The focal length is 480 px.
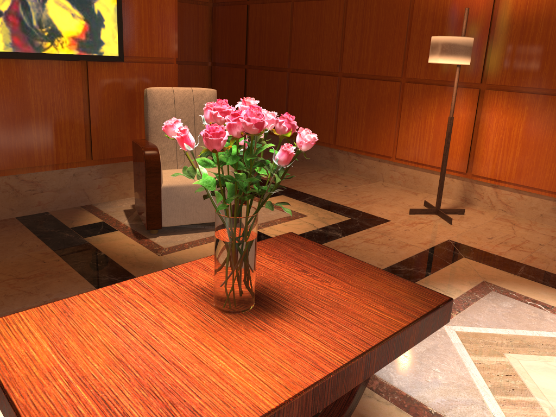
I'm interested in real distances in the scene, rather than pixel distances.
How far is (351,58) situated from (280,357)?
442 centimetres

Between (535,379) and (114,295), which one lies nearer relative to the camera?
(114,295)

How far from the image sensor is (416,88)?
4630 millimetres

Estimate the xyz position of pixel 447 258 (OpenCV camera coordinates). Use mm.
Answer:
(1119, 460, 3184)

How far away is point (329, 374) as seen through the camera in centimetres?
111

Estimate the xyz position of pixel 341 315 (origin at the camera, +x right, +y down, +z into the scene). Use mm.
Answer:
(180, 359, 1372)

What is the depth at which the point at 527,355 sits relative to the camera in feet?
7.09

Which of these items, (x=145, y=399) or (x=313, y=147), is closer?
(x=145, y=399)

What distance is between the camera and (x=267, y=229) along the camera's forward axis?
353cm

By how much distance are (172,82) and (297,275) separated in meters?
2.93

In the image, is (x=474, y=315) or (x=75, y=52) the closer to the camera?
(x=474, y=315)

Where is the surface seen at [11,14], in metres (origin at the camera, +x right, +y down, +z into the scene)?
(-1.73, -1.13, 3.12)

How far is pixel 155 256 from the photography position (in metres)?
2.99

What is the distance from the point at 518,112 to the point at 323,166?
2.27m

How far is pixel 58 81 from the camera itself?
11.4 feet

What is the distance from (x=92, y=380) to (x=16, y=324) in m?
0.34

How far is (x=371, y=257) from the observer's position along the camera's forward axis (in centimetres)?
314

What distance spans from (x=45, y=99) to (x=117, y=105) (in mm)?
540

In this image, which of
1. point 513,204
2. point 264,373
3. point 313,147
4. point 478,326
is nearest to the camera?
point 264,373

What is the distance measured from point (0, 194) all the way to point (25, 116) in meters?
0.58

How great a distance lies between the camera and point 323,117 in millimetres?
5536

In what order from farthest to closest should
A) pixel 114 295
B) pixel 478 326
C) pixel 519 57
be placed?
pixel 519 57
pixel 478 326
pixel 114 295

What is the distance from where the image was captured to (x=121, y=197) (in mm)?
4064
